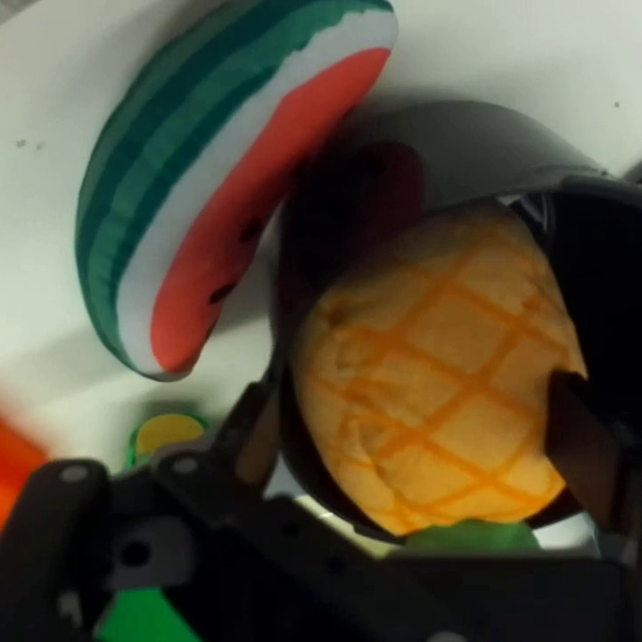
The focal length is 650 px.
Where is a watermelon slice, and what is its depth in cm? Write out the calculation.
Location: (243, 94)
Opposite edges: (123, 99), (280, 199)
Size in pixels = √((280 − 123)² + (199 − 99)²) = 186 px
Physical size ≈ 4.8 cm
Distance from the camera = focal length × physical size / size in pixels = 650 × 4.8 / 186 = 16.8 cm
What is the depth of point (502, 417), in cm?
15.7
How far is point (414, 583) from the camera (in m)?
0.079
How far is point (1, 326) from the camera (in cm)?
23.9
